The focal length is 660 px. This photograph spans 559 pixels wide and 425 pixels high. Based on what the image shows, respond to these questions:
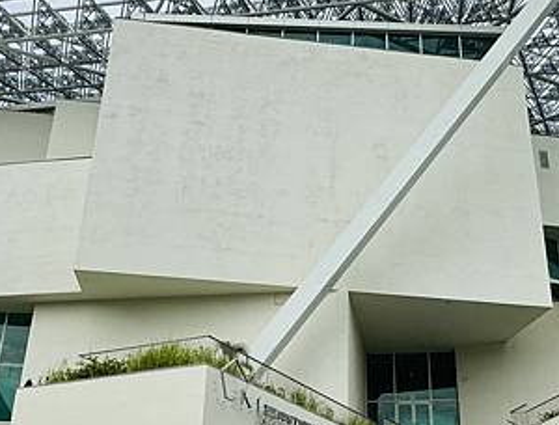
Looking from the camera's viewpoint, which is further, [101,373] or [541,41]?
[541,41]

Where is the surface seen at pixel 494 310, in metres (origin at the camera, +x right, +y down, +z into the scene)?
(6.82, 3.11, 20.35)

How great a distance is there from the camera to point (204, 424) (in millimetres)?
9844

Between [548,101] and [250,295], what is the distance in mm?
21548

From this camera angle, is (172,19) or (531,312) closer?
(531,312)

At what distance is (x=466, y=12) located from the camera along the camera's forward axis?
27.9m

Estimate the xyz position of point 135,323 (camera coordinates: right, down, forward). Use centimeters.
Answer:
(-445, 346, 2019)

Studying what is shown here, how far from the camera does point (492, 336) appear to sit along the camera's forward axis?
2298 centimetres

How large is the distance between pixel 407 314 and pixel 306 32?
1134 cm

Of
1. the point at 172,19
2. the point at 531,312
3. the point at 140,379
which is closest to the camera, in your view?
the point at 140,379

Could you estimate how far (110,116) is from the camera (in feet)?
68.6

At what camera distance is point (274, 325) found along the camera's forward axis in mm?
17033

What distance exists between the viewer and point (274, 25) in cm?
2527

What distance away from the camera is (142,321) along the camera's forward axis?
66.2ft

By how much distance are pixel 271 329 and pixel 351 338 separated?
11.5 ft

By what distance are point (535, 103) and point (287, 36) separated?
1475 centimetres

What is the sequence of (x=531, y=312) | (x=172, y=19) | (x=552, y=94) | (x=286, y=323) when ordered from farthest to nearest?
(x=552, y=94) > (x=172, y=19) > (x=531, y=312) > (x=286, y=323)

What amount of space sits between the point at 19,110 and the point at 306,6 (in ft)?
49.3

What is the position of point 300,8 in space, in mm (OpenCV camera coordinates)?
(903, -8191, 27361)

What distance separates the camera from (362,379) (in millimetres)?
23549

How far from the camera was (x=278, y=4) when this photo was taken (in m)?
27.7

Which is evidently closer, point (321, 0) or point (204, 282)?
point (204, 282)

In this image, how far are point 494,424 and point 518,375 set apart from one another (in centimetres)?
203
